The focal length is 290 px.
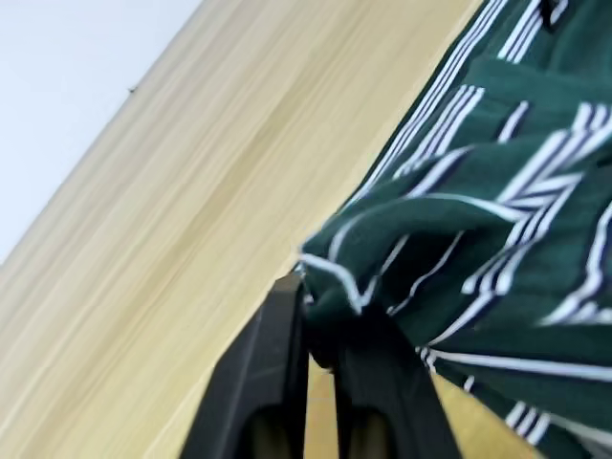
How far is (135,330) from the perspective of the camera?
263mm

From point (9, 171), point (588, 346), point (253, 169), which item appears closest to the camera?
point (588, 346)

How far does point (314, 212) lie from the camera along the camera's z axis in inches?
8.04

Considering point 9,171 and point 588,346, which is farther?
point 9,171

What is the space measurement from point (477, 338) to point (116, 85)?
2.393 ft

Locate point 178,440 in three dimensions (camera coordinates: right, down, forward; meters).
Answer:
(-0.083, 0.121, 0.182)

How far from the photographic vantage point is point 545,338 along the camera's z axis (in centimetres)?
10.3

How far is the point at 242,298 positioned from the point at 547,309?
0.170 metres

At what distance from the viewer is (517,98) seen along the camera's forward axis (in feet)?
0.475

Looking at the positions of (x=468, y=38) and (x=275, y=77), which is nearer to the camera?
(x=468, y=38)

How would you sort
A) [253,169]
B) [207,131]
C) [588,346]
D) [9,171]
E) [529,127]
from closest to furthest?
[588,346] < [529,127] < [253,169] < [207,131] < [9,171]

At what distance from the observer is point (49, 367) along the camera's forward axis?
0.323 m

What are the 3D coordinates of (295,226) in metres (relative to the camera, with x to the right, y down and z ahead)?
(-0.011, -0.016, 0.208)

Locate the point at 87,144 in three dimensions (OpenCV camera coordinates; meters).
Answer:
(-0.449, -0.208, 0.581)

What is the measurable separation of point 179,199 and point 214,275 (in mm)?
142

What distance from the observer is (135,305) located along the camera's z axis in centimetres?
28.1

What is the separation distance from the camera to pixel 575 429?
9.1 cm

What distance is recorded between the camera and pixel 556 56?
0.478 ft

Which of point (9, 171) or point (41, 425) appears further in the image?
point (9, 171)

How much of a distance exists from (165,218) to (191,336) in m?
0.164

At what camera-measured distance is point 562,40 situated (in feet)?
0.491

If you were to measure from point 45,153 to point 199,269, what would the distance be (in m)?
0.540

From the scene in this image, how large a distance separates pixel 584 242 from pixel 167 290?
28.3 centimetres
